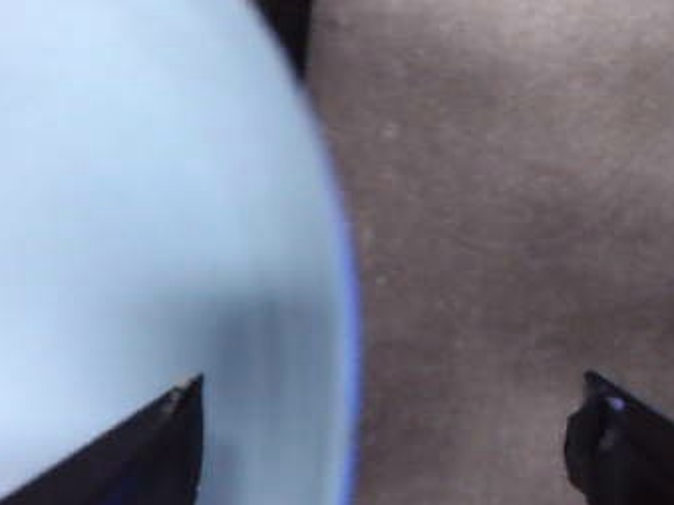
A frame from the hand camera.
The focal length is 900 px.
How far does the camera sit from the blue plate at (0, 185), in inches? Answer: 7.3 inches from the camera.
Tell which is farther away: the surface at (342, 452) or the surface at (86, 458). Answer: The surface at (342, 452) sits farther back.
